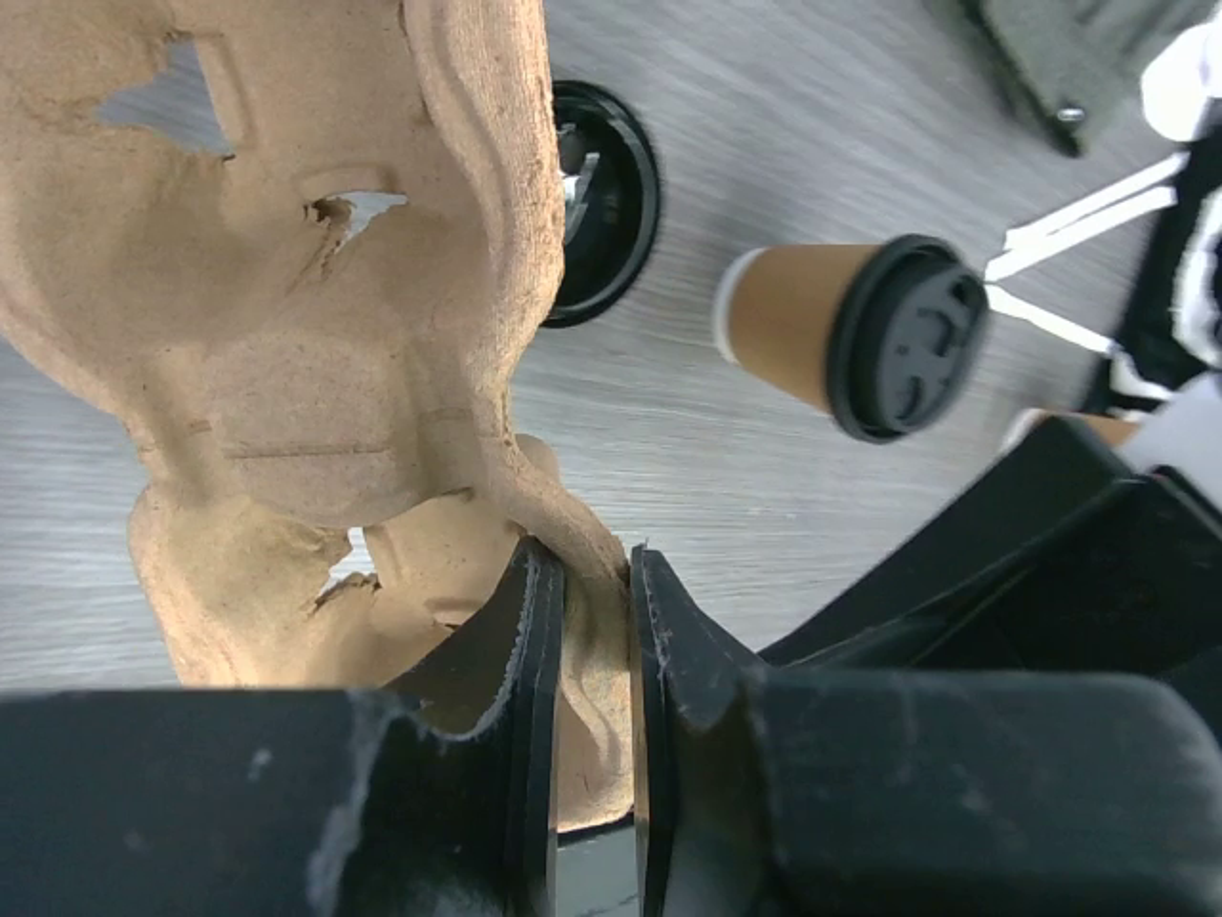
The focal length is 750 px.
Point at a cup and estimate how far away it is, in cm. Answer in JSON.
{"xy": [867, 333], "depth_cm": 29.1}
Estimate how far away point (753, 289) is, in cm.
34.6
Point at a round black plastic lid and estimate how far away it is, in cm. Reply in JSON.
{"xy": [913, 310], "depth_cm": 29.2}
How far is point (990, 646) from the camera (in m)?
0.18
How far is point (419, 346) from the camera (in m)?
0.12
